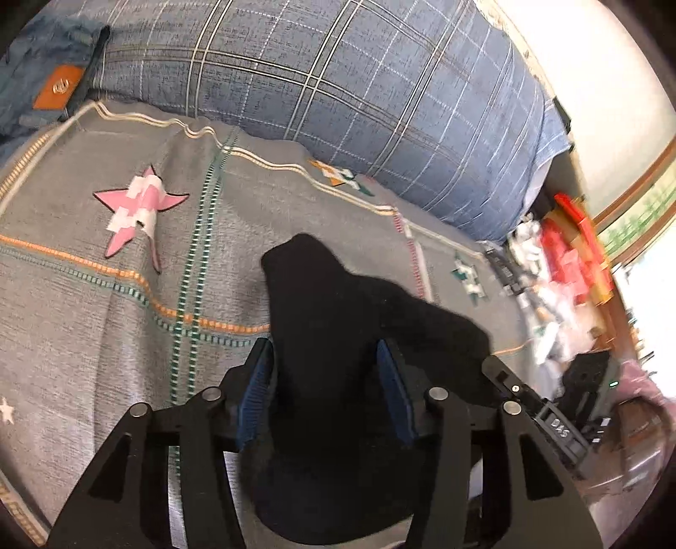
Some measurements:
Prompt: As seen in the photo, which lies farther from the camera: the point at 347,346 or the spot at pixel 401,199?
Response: spot at pixel 401,199

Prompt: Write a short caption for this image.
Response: Gripper reaching for black fabric on a bed

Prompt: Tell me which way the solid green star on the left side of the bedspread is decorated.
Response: That star is pink, with a pale checked pattern.

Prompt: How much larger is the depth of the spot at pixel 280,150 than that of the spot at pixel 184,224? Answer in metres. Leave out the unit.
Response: 0.120

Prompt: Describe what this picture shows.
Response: A black two-fingered gripper is positioned over a crumpled black cloth item on a grey bedspread decorated with stars and stitch-like lines, with a blue plaid pillow or cushion behind it and clutter off to the right.

